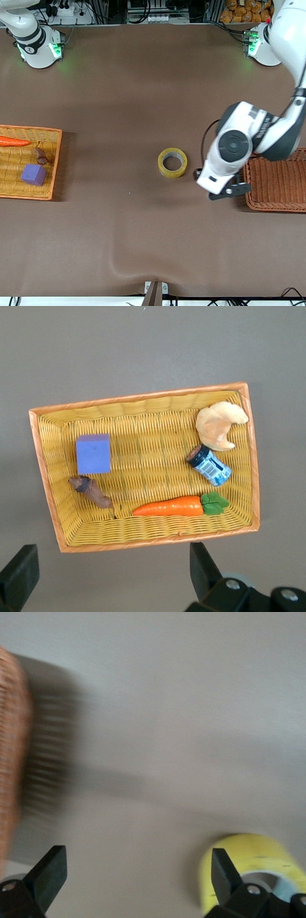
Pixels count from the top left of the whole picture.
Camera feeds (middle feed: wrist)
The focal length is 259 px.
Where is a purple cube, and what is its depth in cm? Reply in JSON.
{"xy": [93, 454], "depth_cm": 47.2}
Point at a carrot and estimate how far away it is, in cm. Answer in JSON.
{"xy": [171, 506], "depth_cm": 52.5}
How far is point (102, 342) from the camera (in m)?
0.501
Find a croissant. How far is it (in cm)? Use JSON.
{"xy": [220, 422], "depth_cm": 46.4}
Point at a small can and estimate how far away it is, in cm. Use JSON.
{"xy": [211, 464], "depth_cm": 48.7}
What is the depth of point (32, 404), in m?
0.521
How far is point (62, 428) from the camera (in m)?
0.513
